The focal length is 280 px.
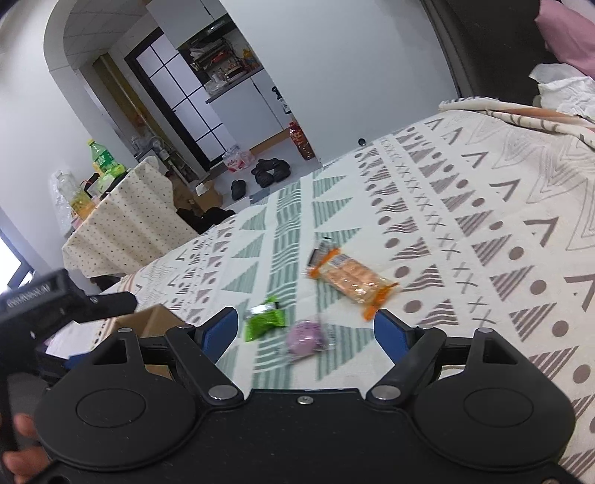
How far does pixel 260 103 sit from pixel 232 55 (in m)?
0.763

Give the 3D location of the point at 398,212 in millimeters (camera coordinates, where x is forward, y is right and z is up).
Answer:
(358, 126, 44)

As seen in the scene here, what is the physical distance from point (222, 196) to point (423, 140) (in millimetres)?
2061

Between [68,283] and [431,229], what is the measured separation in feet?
1.143

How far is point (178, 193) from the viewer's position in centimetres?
209.8

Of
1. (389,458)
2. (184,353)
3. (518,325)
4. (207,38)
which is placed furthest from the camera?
(207,38)

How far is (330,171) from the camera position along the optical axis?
1.778 feet

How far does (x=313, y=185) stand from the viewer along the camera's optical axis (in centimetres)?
54.1

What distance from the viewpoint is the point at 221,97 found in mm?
2307

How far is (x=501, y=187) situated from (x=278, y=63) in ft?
4.245

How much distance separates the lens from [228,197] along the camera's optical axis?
217.2 cm

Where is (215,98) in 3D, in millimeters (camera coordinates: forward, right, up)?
(2313, -860, 1407)

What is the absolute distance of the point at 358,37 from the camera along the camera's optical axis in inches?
42.43

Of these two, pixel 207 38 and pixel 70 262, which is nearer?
pixel 70 262

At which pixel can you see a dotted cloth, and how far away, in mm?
(126, 223), 838 mm

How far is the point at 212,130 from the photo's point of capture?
118.15 inches

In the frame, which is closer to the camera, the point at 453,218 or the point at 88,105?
the point at 453,218

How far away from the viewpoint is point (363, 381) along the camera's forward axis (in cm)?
21.9
